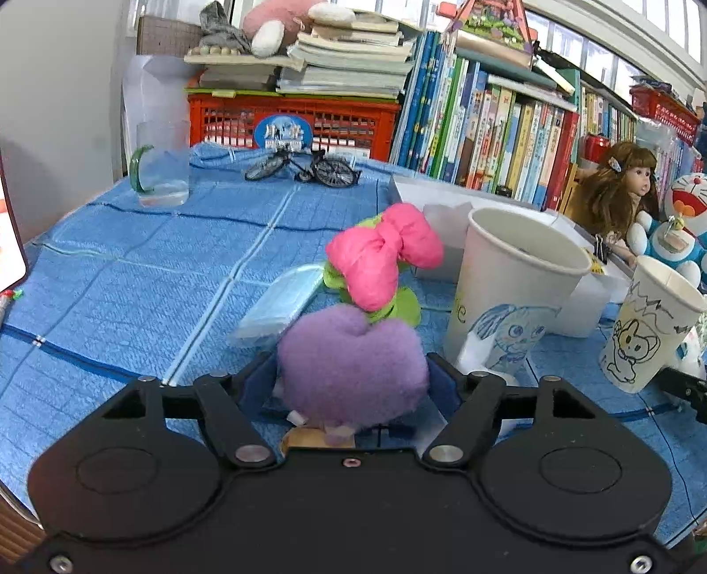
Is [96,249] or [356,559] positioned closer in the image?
[356,559]

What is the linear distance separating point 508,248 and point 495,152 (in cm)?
53.4

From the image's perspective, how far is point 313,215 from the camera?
35.9cm

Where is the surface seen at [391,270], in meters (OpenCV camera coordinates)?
(0.021, -0.004, 0.173)

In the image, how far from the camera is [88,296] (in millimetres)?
186

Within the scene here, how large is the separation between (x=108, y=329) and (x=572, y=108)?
0.77 m

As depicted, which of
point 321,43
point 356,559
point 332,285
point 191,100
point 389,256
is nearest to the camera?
point 356,559

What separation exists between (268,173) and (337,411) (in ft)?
1.32

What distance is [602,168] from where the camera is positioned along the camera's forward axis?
1.597 feet

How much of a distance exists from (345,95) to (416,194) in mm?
204

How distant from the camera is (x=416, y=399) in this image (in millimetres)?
130

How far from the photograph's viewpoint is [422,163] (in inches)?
22.19

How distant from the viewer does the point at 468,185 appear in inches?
23.77

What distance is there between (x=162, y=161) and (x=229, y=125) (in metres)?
0.25

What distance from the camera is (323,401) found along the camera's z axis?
128 millimetres

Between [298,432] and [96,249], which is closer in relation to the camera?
[298,432]

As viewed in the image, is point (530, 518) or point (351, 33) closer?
point (530, 518)

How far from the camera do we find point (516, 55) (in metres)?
0.47

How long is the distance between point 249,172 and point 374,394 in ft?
1.43

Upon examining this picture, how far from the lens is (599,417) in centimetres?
6.3

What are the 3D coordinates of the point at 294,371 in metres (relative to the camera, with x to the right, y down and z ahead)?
(-0.024, 0.039, 0.134)

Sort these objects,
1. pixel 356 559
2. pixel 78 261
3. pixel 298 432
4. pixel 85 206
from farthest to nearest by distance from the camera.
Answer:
pixel 85 206 → pixel 78 261 → pixel 298 432 → pixel 356 559

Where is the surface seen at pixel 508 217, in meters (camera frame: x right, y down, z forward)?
(0.100, -0.038, 0.190)
